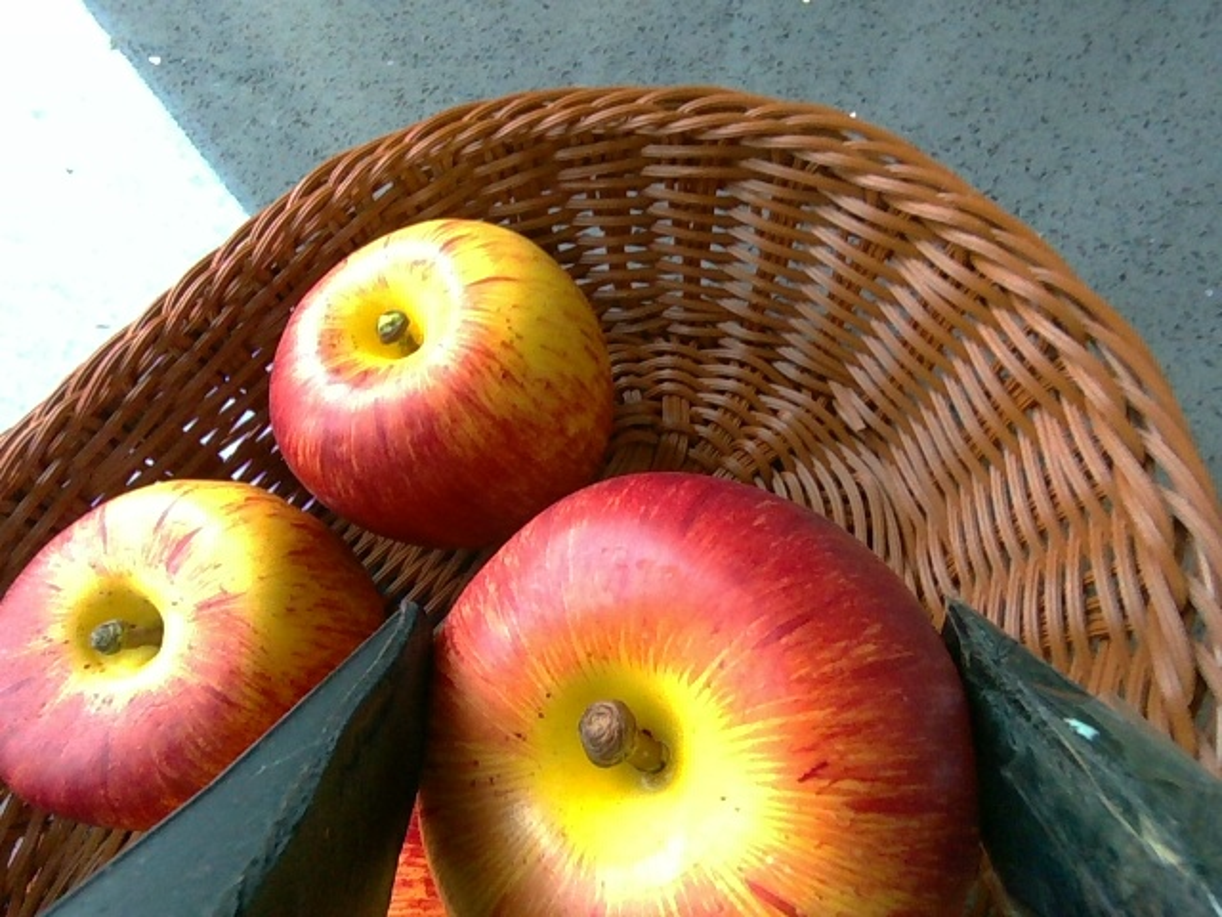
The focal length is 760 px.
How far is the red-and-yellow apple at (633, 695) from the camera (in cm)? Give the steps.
True size ≈ 6.0 cm
Endpoints: (434, 695), (963, 695)
Apparent size = 963 - 434 = 529 px
Distance = focal length × true size / apparent size = 760 × 6.0 / 529 = 8.6 cm
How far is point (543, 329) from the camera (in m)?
0.151
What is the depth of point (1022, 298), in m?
0.161
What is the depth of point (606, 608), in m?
0.085
